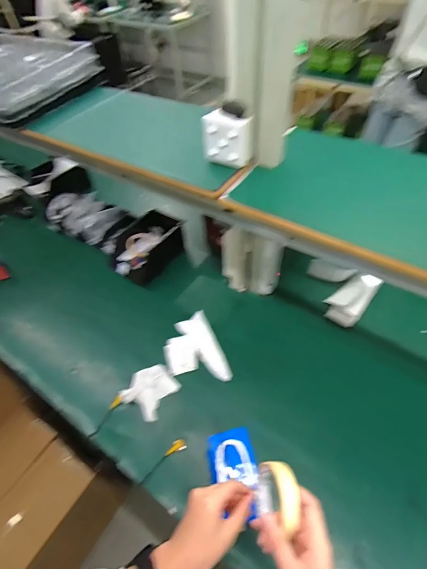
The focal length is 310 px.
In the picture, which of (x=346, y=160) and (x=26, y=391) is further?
(x=26, y=391)

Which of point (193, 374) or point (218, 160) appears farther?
point (193, 374)

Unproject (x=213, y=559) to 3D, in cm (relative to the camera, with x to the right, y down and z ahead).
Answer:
(0.0, 35.0, 39.0)

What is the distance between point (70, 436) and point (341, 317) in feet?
3.417

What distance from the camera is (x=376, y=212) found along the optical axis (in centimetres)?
75.1

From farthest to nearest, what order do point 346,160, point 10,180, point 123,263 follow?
point 10,180, point 123,263, point 346,160

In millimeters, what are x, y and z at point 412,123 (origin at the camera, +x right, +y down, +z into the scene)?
(1223, -991, 1886)

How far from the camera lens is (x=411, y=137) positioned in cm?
191.1

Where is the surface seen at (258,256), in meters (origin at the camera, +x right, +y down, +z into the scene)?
(0.123, -0.075, 0.830)

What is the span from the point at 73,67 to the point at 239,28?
0.630m

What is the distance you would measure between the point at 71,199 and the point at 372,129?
6.540 ft

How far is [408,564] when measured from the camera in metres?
0.564

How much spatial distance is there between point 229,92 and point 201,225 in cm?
58.9

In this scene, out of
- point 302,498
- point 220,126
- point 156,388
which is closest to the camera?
point 302,498

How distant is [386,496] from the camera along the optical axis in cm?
62.1

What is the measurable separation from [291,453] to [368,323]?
0.466 metres

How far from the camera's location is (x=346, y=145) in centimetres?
70.8

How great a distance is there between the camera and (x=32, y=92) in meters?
0.798

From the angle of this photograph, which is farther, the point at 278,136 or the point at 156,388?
the point at 156,388

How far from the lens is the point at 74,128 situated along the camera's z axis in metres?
0.889

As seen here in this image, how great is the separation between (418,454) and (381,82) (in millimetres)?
2062

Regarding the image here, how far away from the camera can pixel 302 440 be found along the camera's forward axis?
71.3 centimetres

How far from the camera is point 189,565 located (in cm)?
38.8
